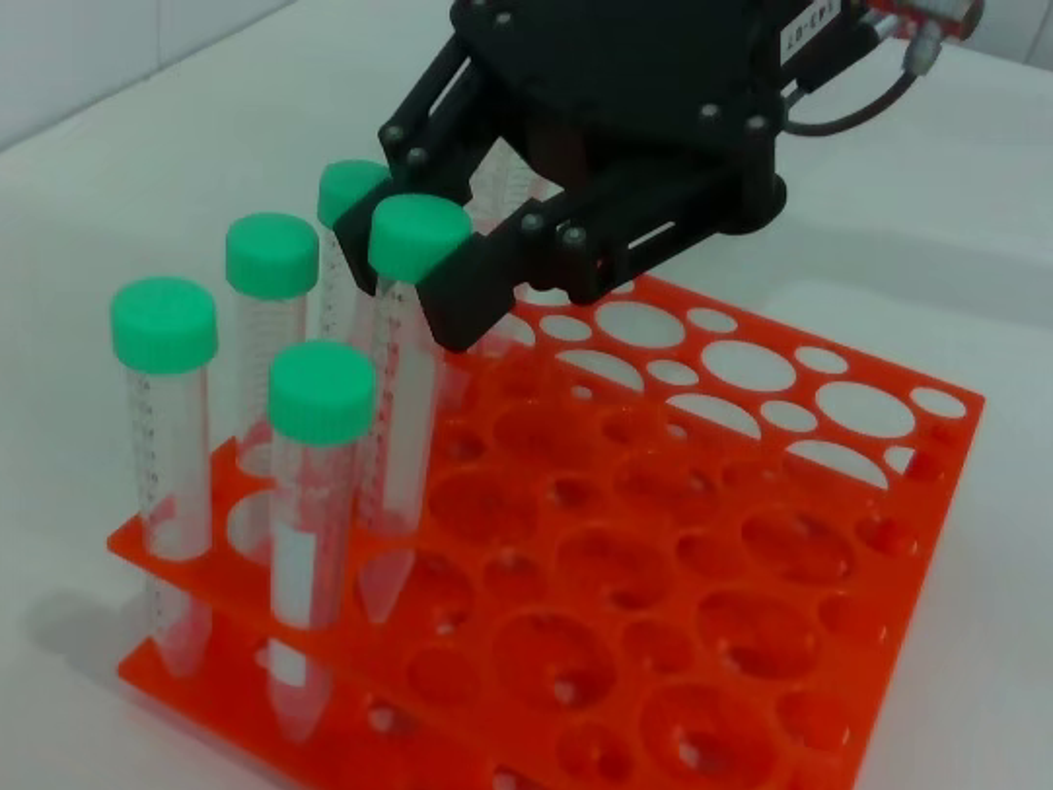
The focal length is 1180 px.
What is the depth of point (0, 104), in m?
0.505
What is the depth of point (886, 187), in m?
0.589
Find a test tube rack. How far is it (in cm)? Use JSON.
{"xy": [674, 549], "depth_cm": 28.7}
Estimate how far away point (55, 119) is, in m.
0.539
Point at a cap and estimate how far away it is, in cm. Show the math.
Position in the image: (164, 322)
Edge pixels: (111, 326), (217, 326)
Span in pixels = 217 − 111 = 106 px
Real span ≈ 2.0 cm
Depth = focal length × real span / span in pixels = 1180 × 2.0 / 106 = 22.3 cm
